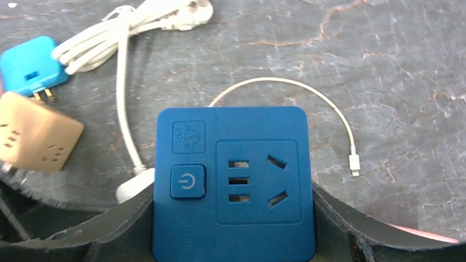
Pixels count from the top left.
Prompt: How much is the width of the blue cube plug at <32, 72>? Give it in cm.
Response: 6.0cm

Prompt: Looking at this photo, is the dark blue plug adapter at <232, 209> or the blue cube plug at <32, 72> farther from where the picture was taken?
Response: the blue cube plug

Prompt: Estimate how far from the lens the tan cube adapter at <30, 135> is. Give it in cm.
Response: 25.6cm

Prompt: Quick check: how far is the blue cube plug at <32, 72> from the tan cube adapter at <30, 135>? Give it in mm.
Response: 93mm

